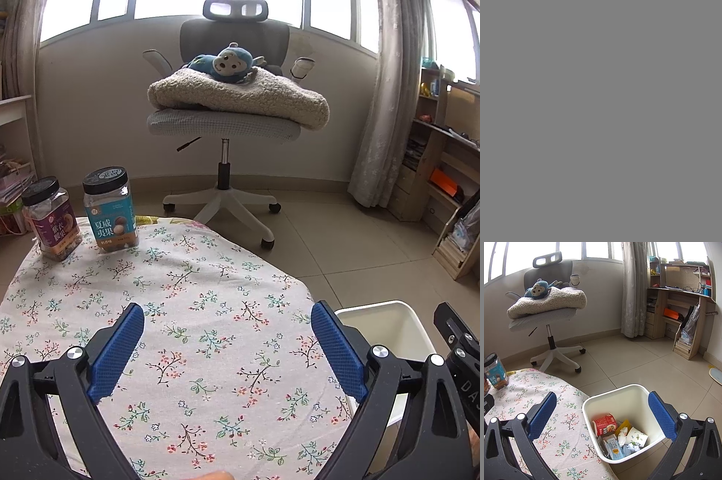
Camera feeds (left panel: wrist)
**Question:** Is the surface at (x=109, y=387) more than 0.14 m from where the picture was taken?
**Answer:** Nope.

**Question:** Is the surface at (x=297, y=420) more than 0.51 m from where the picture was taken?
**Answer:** Nope.

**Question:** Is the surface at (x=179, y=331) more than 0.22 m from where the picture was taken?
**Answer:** Yep.

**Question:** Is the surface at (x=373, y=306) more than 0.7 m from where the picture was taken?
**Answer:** Nope.

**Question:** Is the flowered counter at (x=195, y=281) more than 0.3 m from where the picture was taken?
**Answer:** Yep.

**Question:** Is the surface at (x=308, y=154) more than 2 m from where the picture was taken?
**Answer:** Nope.

